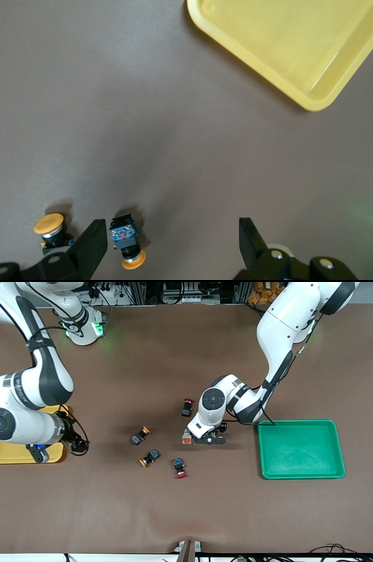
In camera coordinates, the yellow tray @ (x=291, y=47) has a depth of 33 cm.
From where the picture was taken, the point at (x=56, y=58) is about 28 cm away.
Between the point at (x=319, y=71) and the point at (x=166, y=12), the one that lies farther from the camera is the point at (x=319, y=71).
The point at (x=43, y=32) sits 27 cm from the camera.
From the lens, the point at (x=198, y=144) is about 35 cm away.
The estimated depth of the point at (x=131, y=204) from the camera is 36 cm.
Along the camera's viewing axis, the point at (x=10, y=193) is 32 cm out.
